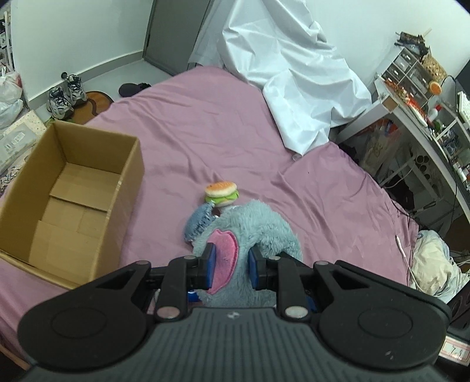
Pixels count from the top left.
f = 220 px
Input: Is the fluffy blue-grey plush toy at (253, 223) or is the cardboard box at (66, 212) the farther one from the camera?
Output: cardboard box
Input: How much jaw opening does the small burger plush at (222, 194) require? (Unit: centimeters) Number only.
Output: 4.8
Input: distance camera the small burger plush at (222, 194)
(Unit: centimeters) Number only.
Output: 30.9
Input: What is the distance between the camera and the white sheet at (271, 44)? (Unit: centimeters) Number only.
Output: 60.3
